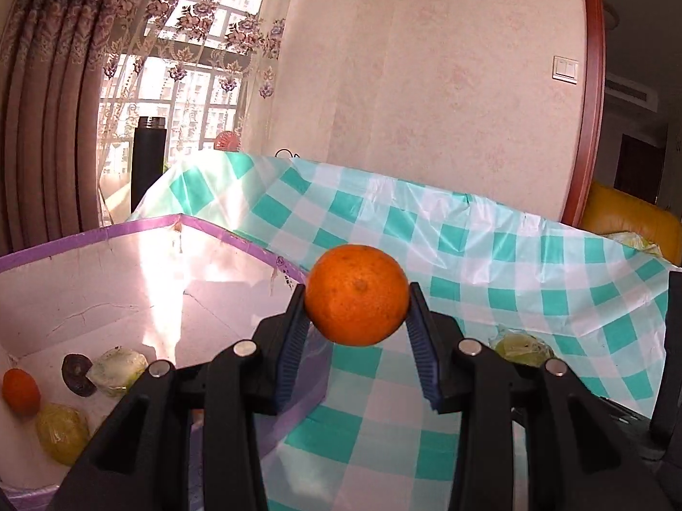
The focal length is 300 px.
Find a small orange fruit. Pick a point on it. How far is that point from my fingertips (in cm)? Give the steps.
Where the fingertips would meet: at (358, 296), depth ≈ 13.1 cm
Small orange fruit: at (355, 296), depth ≈ 10.0 cm
Ahead = object depth - fingertip depth = 10.0 - 13.1 = -3.1 cm
Right of the fingertips ≈ -0.1 cm
Down from the fingertips ≈ -0.8 cm
Total distance = √(ahead² + right² + down²) = √((-3.1)² + (-0.1)² + (-0.8)²) = 3.2 cm
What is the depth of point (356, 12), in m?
0.880
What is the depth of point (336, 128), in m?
1.004
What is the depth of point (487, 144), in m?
0.923
